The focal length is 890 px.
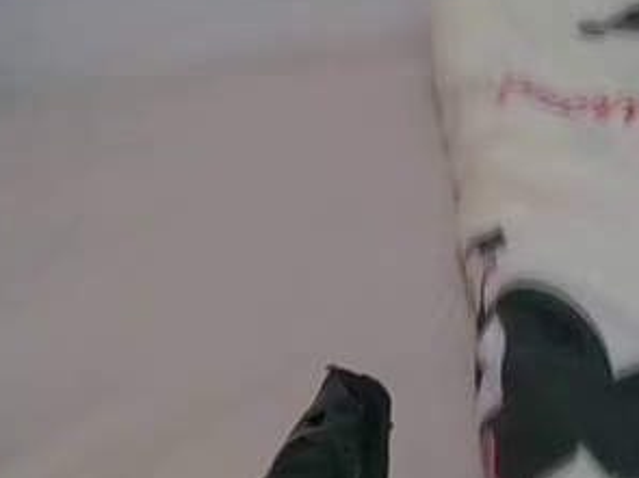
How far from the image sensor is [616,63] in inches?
22.68

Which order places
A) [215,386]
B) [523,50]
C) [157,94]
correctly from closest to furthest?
[215,386] < [523,50] < [157,94]

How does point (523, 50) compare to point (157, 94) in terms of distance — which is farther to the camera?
point (157, 94)

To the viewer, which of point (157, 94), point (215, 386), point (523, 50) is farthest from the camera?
point (157, 94)

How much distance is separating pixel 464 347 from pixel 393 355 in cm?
3.8

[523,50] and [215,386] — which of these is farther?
[523,50]

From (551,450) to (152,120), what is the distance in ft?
1.810

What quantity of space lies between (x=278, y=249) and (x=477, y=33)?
0.722ft

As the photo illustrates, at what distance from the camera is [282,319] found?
1.701 ft

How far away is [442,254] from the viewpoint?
53.9 cm

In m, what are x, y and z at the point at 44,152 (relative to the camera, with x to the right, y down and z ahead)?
(-0.228, -0.070, 0.790)

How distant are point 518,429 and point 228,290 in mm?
250

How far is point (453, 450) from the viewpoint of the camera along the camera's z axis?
0.409 metres

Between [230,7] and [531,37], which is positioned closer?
[531,37]

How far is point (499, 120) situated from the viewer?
54.2 cm

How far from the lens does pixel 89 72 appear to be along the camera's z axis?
882 millimetres

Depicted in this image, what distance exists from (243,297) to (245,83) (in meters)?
0.323

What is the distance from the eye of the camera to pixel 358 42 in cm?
84.6

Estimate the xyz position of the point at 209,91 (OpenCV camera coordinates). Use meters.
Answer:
(-0.095, -0.128, 0.815)

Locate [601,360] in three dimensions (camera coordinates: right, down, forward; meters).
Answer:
(0.118, 0.051, 0.359)

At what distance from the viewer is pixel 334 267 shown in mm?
549

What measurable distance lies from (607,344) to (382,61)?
488mm

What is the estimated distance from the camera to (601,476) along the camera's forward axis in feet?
1.014
